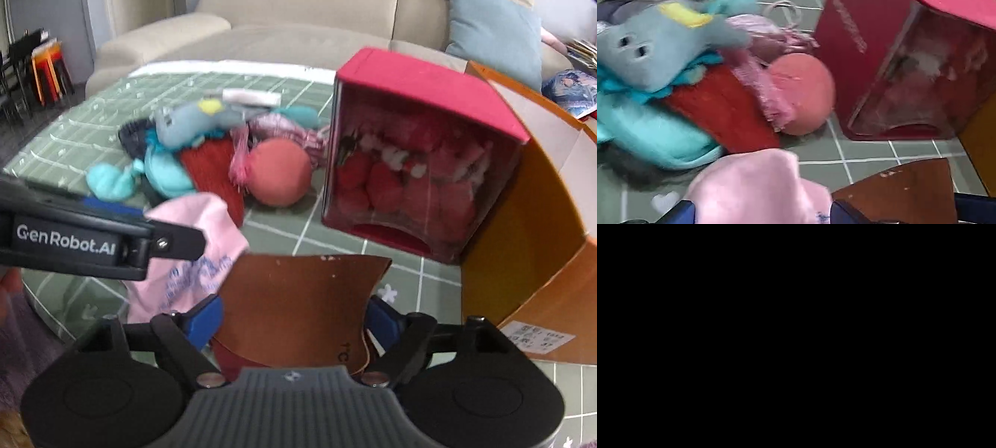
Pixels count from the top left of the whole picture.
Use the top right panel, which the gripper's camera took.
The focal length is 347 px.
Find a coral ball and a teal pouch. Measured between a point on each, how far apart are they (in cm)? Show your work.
Coral ball: at (803, 98), depth ≈ 20.1 cm
Teal pouch: at (650, 136), depth ≈ 17.2 cm
Difference in the image plane ≈ 8.4 cm
Depth difference = 20.1 - 17.2 = 2.9 cm
Distance = sqrt(difference in the image plane^2 + depth difference^2) = sqrt(8.4^2 + 2.9^2) = 8.9 cm
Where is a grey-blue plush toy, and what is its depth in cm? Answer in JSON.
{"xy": [650, 47], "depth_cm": 16.8}
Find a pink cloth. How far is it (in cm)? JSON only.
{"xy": [761, 223], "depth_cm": 15.5}
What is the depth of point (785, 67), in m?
0.21
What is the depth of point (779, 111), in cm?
19.2
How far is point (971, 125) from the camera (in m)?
0.26
